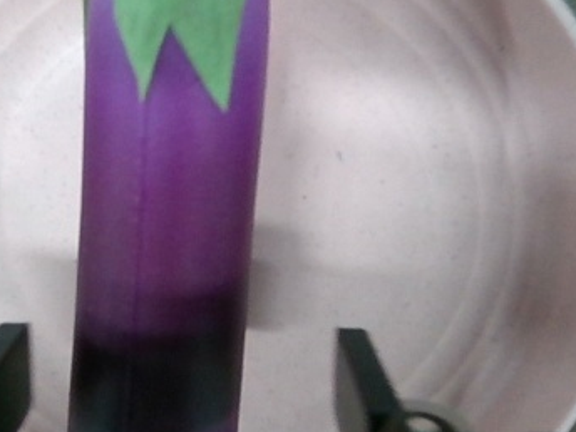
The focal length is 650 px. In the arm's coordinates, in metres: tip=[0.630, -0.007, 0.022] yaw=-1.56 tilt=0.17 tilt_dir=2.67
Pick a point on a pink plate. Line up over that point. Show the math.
Pink plate: pixel (452, 226)
Going straight down, the gripper lands at: (182, 376)
Error right in the image ≈ 0.069 m
Error up in the image ≈ 0.034 m
Image right, in the arm's axes = (cos(yaw), sin(yaw)) = (cos(-1.56), sin(-1.56)) = (0.011, -1.000)
Image up, in the arm's axes = (-sin(yaw), cos(yaw)) = (1.000, 0.011)
Move = error right × image right + error up × image up = 0.069 × (0.011, -1.000) + 0.034 × (1.000, 0.011) = (0.035, -0.069) m
Goal = tip + move = (0.630, -0.007) + (0.035, -0.069) = (0.665, -0.076) m
Length of the move = √(0.035² + (-0.069)²) = 0.077 m
Lined up to begin with (within 0.02 m)? 0.077 ≥ 0.02, so no
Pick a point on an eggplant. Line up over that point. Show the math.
Eggplant: pixel (171, 226)
Going straight down, the gripper lands at: (182, 376)
Error right in the image ≈ 0.005 m
Error up in the image ≈ 0.054 m
Image right, in the arm's axes = (cos(yaw), sin(yaw)) = (cos(-1.56), sin(-1.56)) = (0.011, -1.000)
Image up, in the arm's axes = (-sin(yaw), cos(yaw)) = (1.000, 0.011)
Move = error right × image right + error up × image up = 0.005 × (0.011, -1.000) + 0.054 × (1.000, 0.011) = (0.054, -0.004) m
Goal = tip + move = (0.630, -0.007) + (0.054, -0.004) = (0.684, -0.011) m
Length of the move = √(0.054² + (-0.004)²) = 0.054 m
Lined up to begin with (within 0.02 m)? 0.054 ≥ 0.02, so no
